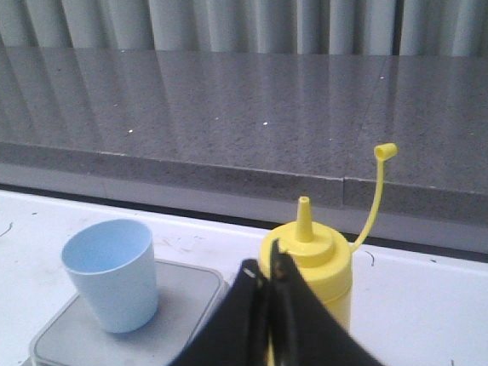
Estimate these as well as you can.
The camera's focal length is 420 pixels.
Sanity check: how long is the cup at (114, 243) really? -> About 98 mm.
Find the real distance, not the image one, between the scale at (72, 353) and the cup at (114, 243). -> Roughly 98 mm in a straight line.
